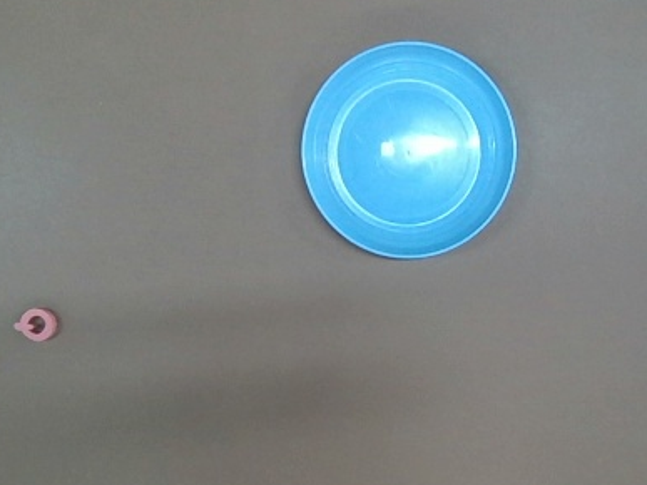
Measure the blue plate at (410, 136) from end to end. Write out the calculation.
Real size ≈ 20.0 cm
Edge pixels: (409, 42), (409, 258)
Apparent size = 258 - 42 = 216 px
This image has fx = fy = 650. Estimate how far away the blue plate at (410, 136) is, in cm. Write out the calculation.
Distance = focal length * real size / apparent size = 650 * 20.0 / 216 = 60.2 cm
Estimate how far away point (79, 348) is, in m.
0.646
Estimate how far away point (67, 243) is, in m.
0.634
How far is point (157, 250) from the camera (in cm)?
63.4
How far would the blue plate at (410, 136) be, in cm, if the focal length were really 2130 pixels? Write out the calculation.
Distance = focal length * real size / apparent size = 2130 * 20.0 / 216 = 197.2 cm
